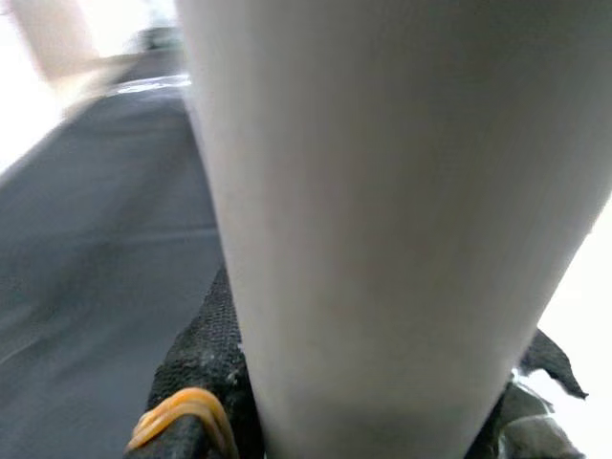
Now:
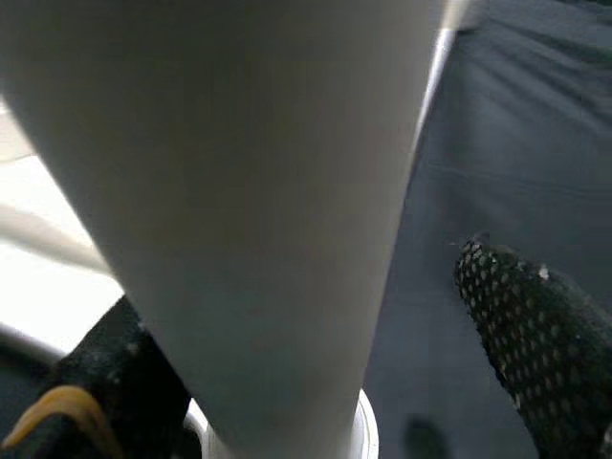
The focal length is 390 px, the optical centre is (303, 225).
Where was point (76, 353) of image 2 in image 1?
on the gripper
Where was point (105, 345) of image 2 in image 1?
on the gripper
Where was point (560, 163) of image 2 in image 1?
out of view
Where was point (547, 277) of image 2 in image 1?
out of view
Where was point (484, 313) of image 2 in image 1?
on the gripper
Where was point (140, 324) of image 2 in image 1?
on the gripper
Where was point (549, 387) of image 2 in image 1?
out of view
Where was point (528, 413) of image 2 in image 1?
out of view
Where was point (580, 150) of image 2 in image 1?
out of view
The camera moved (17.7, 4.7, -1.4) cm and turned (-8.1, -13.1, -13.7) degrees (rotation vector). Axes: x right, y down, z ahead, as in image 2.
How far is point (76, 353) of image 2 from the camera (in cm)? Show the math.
In image 1: it moves with the camera, so can't triangulate
Estimated depth ≈ 6.1 cm
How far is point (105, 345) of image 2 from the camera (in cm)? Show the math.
In image 1: it moves with the camera, so can't triangulate
Estimated depth ≈ 6.1 cm
